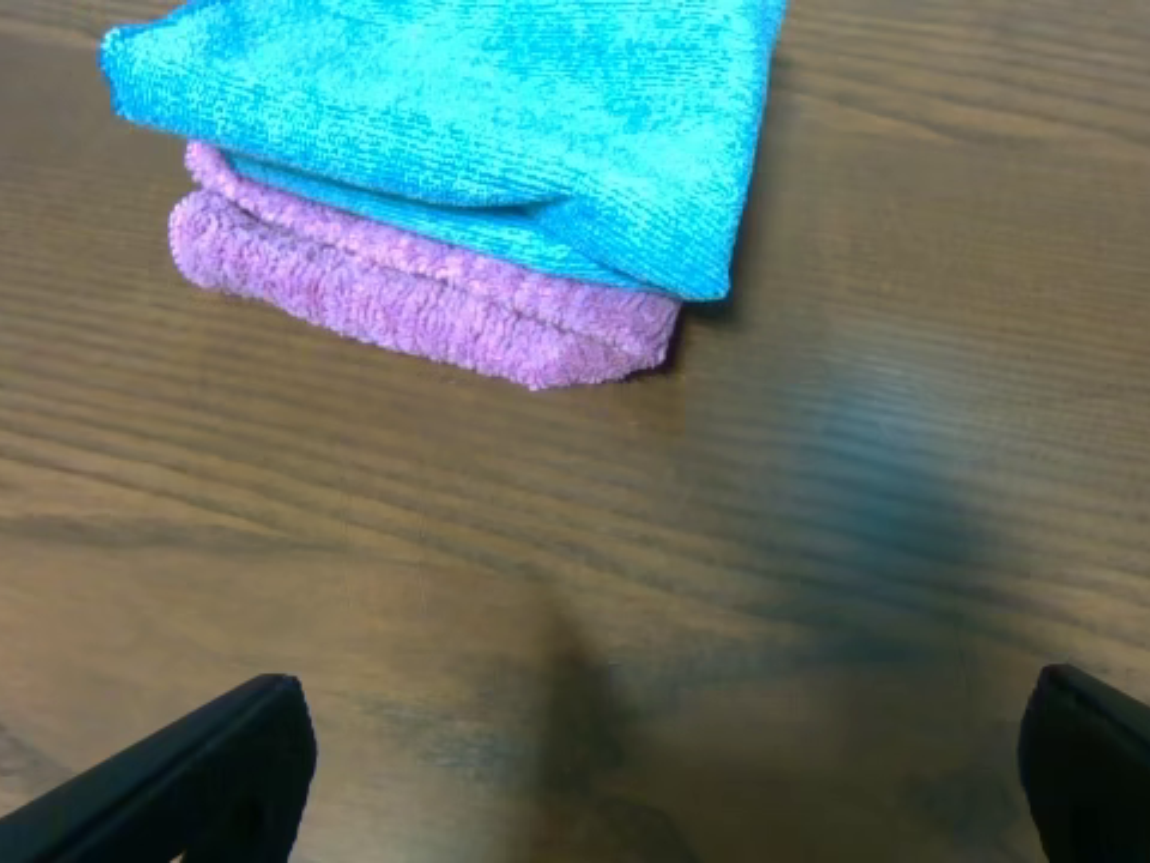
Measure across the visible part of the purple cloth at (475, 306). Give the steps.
Physical size ≈ 14.5 cm
Opposite edges: (176, 208), (654, 365)
Size in the image = √((654 − 176)² + (365 − 208)²) = 503 px
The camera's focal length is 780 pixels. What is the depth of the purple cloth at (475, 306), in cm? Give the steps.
Distance from the camera = focal length × physical size ÷ size in the image = 780 × 14.5 ÷ 503 = 22.5 cm
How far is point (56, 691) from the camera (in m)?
0.183
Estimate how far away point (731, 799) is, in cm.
16.9
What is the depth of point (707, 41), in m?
0.214
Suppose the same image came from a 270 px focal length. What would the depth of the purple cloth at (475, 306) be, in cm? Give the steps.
Distance from the camera = focal length × physical size ÷ size in the image = 270 × 14.5 ÷ 503 = 7.8 cm
